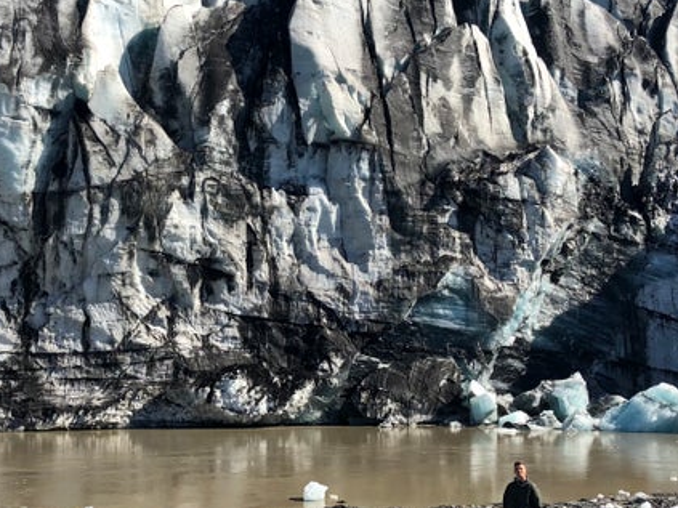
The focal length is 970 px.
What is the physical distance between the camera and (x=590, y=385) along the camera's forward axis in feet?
110

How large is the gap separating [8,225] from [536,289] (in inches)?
687

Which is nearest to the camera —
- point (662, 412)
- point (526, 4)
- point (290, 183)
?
point (662, 412)

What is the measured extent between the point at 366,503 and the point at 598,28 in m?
28.2

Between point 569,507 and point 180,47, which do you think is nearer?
point 569,507

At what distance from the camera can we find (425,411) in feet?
102

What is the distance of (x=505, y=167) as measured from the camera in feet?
110

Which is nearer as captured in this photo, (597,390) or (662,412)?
(662,412)

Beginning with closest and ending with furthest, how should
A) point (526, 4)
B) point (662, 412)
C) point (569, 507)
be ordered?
1. point (569, 507)
2. point (662, 412)
3. point (526, 4)

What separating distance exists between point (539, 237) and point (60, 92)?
53.1ft

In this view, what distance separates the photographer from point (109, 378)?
29854 millimetres

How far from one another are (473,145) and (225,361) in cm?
1138

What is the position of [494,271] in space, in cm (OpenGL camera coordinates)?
(501, -62, -3242)

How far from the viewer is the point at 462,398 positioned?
102ft

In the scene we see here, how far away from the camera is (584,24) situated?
127 feet

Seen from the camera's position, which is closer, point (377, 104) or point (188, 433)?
point (188, 433)

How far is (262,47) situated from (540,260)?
11765 millimetres

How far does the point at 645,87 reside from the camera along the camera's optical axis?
1499 inches

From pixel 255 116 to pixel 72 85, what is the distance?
600 cm

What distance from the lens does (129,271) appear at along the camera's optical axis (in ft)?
98.5

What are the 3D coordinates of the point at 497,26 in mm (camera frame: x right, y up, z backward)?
(5501, 7959, -35966)

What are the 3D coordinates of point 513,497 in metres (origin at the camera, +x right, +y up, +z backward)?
(1.53, -2.15, -8.58)

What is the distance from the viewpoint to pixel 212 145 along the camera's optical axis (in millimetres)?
31848
